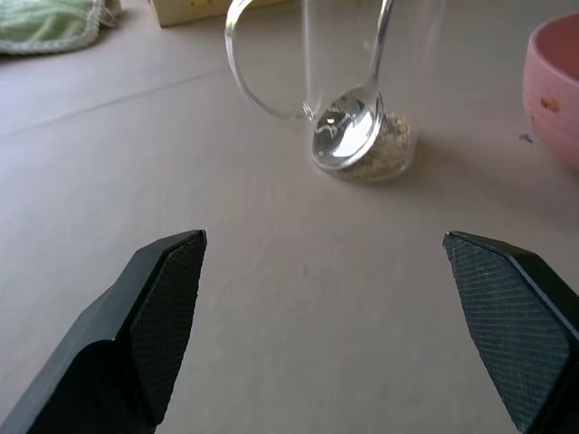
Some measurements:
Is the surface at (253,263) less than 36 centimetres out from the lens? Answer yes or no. Yes
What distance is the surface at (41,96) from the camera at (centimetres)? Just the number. 27.2
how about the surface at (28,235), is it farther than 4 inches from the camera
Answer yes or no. Yes
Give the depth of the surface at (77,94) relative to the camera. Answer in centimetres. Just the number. 26.9
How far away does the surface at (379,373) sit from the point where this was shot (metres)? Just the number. 0.120
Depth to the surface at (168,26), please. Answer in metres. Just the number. 0.356
